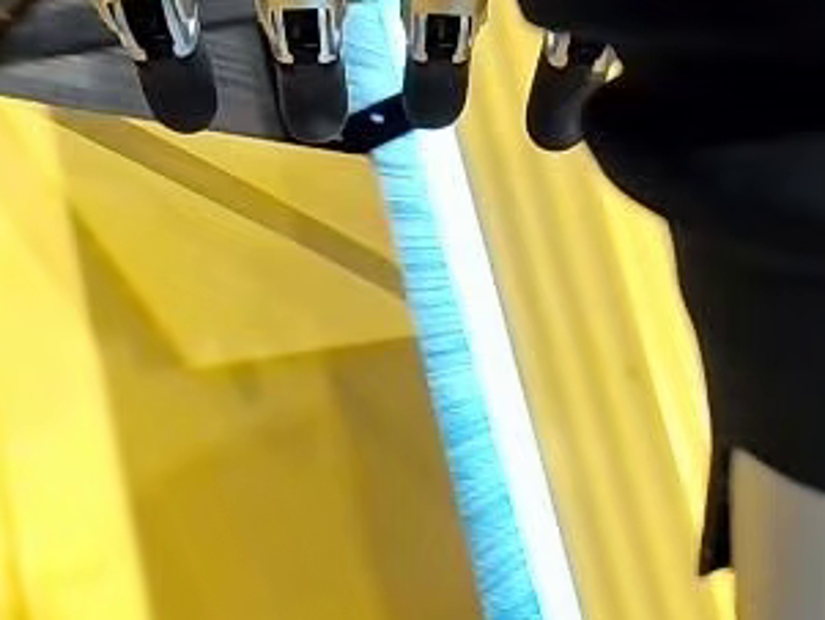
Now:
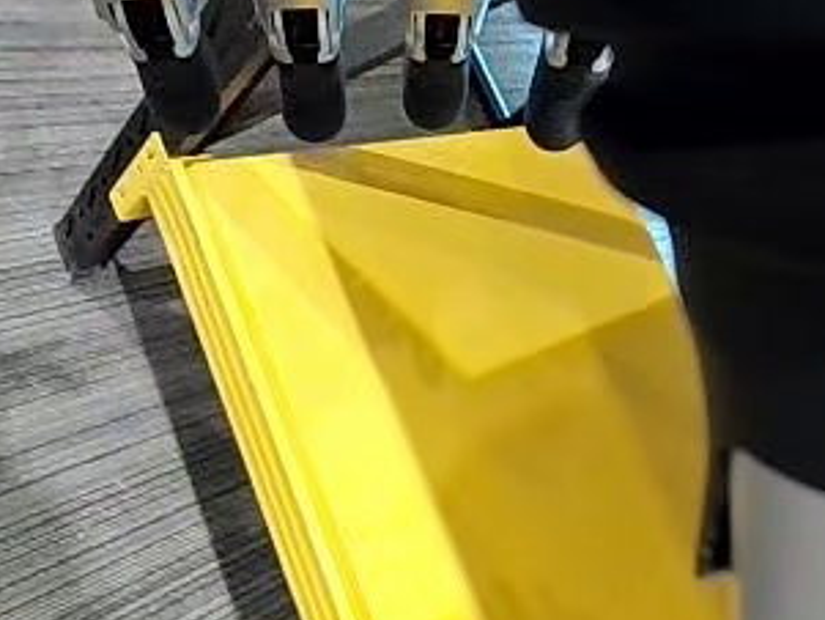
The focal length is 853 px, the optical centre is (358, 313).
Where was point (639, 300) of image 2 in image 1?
[379, 332]
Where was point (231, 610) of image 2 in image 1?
out of view
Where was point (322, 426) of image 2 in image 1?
[16, 381]
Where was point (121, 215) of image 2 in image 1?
out of view
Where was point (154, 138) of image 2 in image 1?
out of view
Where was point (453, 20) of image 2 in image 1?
on the gripper
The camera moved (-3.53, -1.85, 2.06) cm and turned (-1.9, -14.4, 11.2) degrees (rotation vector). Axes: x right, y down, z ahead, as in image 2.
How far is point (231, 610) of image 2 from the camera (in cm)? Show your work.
In image 1: out of view, so can't triangulate
Depth ~ 63.2 cm
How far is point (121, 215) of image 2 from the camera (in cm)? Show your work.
In image 1: out of view, so can't triangulate
Depth ~ 54.7 cm
